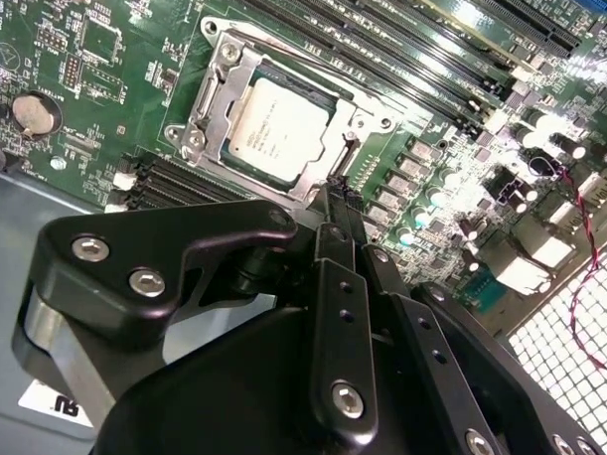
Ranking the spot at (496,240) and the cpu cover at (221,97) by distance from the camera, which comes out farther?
spot at (496,240)
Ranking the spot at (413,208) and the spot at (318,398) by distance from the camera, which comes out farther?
spot at (413,208)
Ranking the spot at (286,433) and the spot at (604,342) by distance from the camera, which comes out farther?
spot at (604,342)
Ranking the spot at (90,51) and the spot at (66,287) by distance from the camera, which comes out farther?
spot at (90,51)
